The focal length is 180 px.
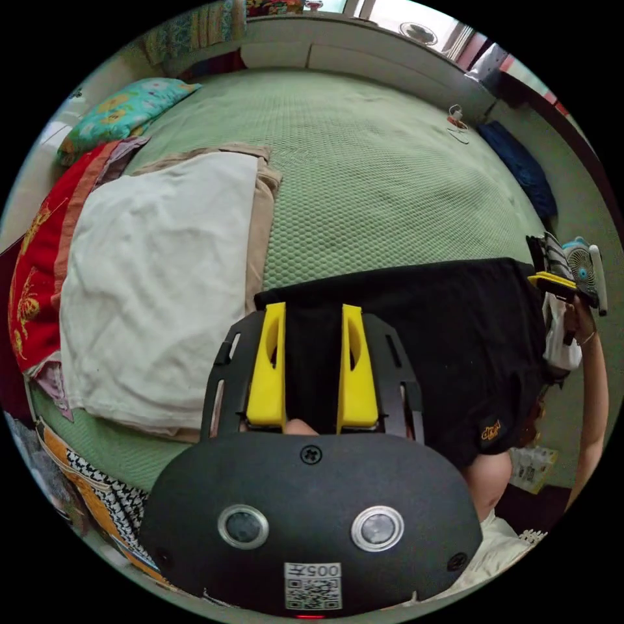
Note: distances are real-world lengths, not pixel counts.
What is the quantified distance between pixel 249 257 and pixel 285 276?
0.056 meters

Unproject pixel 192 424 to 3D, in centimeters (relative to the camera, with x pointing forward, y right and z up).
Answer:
(17.7, -15.8, -13.8)

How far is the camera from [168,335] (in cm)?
17.4

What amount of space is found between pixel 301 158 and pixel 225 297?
29.8cm

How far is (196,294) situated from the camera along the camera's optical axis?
18.6 centimetres

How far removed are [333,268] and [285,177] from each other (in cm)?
18.7

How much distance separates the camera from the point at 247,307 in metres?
0.214

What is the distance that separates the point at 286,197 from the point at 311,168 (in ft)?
0.293

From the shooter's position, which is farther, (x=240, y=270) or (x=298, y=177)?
(x=298, y=177)

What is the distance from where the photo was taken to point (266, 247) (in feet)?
0.794

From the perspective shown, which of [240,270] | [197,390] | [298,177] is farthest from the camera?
[298,177]

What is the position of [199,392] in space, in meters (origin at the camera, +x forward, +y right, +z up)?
(0.174, -0.134, -0.086)

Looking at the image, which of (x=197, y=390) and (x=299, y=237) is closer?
(x=197, y=390)

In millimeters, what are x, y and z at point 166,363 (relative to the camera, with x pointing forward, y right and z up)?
(170, -178, -55)

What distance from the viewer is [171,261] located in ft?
0.597

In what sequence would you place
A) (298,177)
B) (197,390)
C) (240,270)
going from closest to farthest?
(197,390), (240,270), (298,177)

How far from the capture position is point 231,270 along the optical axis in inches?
8.03

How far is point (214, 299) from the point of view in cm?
19.1

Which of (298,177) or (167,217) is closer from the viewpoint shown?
(167,217)

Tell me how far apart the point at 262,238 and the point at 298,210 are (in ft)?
0.230

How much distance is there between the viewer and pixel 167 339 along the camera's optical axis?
6.82 inches

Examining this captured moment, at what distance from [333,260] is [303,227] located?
0.226 ft

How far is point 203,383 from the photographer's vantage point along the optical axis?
175mm
